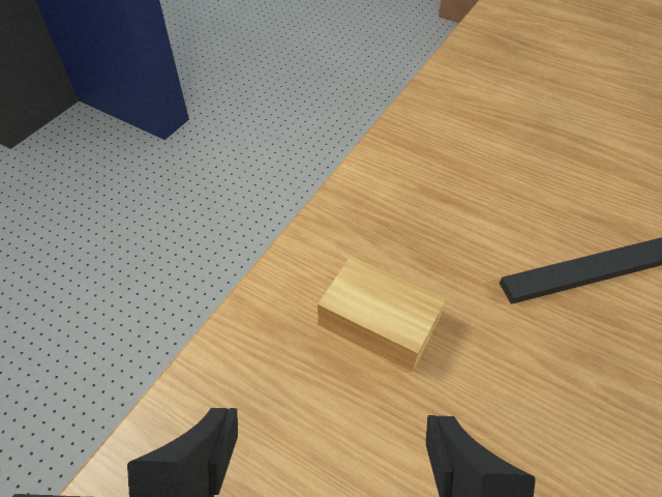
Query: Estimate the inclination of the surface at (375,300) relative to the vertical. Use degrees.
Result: 90
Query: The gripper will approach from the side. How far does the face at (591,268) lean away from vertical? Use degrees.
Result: 90
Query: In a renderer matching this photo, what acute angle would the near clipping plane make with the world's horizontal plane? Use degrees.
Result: 38
